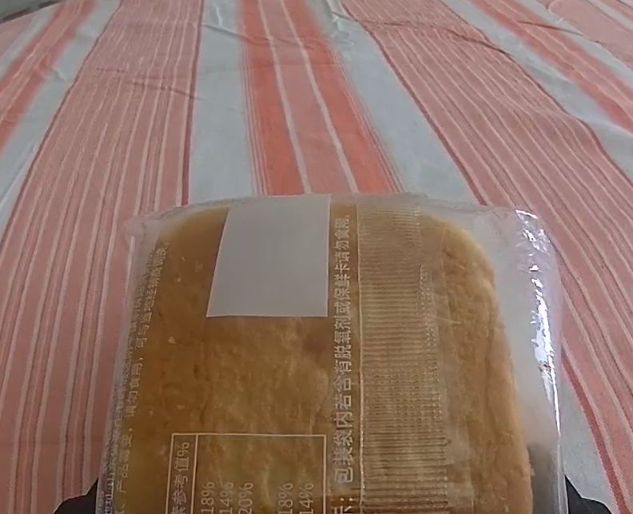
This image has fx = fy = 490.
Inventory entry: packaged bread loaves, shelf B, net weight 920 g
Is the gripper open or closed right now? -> It looks open, with dark tips apart on either side of the package.
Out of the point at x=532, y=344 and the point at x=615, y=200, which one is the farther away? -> point at x=615, y=200
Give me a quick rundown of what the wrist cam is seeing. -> A packaged piece of bread in a clear plastic wrapper with printed Chinese text fills the lower part of the view. Behind it is a cloth with red, pink and pale stripes. Small dark parts show at the bottom left and right edges, on either side of the package.
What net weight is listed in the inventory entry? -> 920 g
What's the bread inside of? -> A clear plastic wrapper
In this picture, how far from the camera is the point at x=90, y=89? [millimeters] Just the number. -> 264
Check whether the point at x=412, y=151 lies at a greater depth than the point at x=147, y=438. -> yes
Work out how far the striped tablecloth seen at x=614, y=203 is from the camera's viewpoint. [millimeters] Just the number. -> 180
